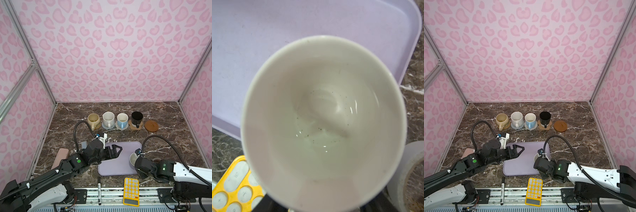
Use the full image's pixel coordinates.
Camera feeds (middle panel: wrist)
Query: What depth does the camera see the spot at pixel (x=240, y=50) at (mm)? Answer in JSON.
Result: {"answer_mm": 156}
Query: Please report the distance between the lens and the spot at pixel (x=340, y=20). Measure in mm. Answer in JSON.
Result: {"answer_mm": 149}
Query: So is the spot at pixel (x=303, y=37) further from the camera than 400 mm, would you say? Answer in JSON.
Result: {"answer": false}
